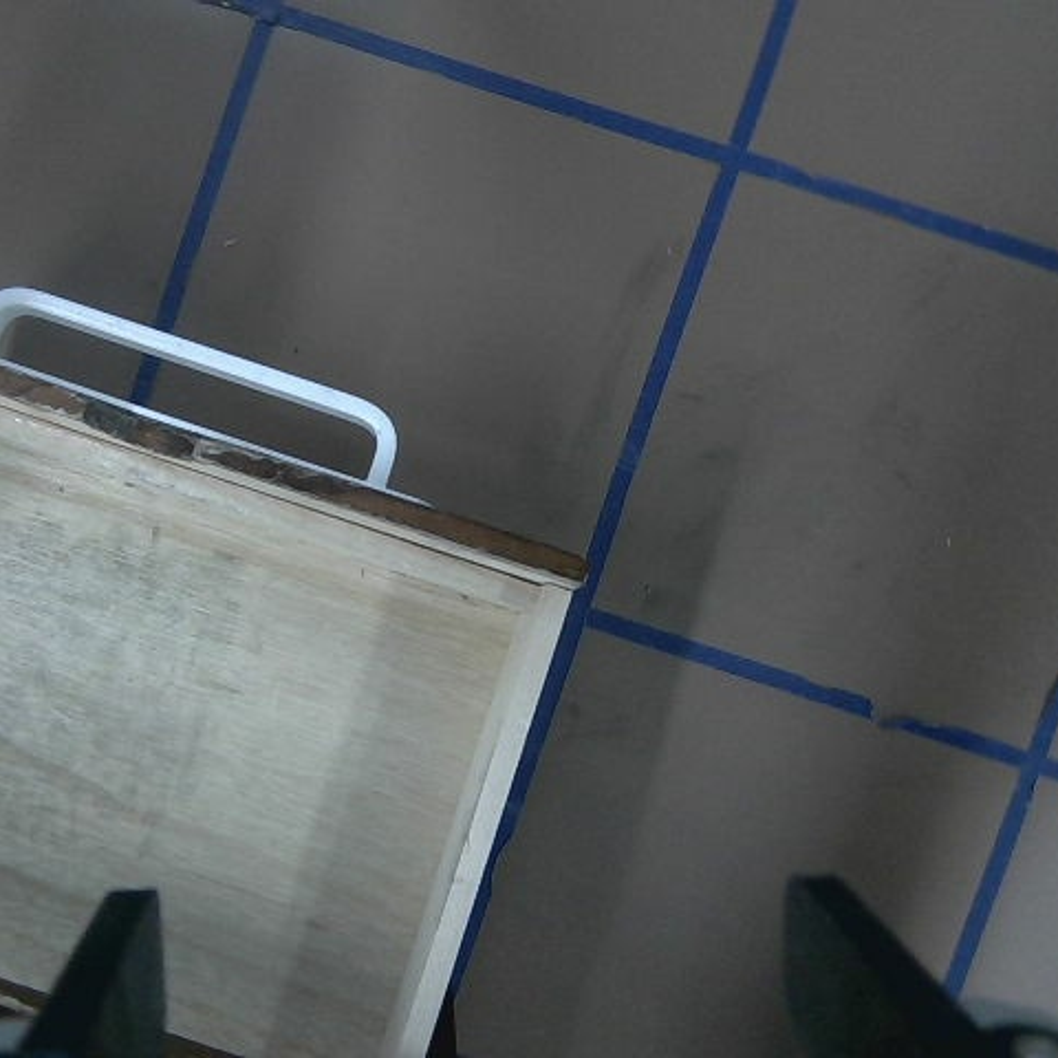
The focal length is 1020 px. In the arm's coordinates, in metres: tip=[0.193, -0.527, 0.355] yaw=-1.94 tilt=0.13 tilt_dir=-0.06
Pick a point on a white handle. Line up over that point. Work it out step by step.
White handle: pixel (16, 303)
Spot straight below the gripper: (448, 692)
Error right in the image: about -0.161 m
Error up in the image: about 0.153 m
Image right, in the arm's axes = (cos(yaw), sin(yaw)) = (cos(-1.94), sin(-1.94)) = (-0.361, -0.933)
Image up, in the arm's axes = (-sin(yaw), cos(yaw)) = (0.933, -0.361)
Move = error right * image right + error up * image up = -0.161 * (-0.361, -0.933) + 0.153 * (0.933, -0.361) = (0.201, 0.095) m
Goal = tip + move = (0.193, -0.527) + (0.201, 0.095) = (0.394, -0.432) m
Length of the move = sqrt(0.201^2 + 0.095^2) = 0.222 m
Lined up to begin with (within 0.02 m)? 0.222 >= 0.02, so no
